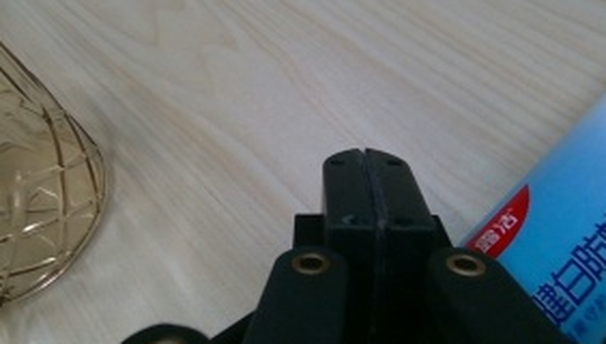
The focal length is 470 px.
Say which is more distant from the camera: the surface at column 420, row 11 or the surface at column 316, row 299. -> surface at column 420, row 11
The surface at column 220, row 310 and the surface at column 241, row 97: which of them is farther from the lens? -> surface at column 241, row 97
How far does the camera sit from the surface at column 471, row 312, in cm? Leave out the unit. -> 6.0
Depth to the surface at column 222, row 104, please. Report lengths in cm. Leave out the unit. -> 17.9
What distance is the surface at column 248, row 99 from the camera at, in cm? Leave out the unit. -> 17.7
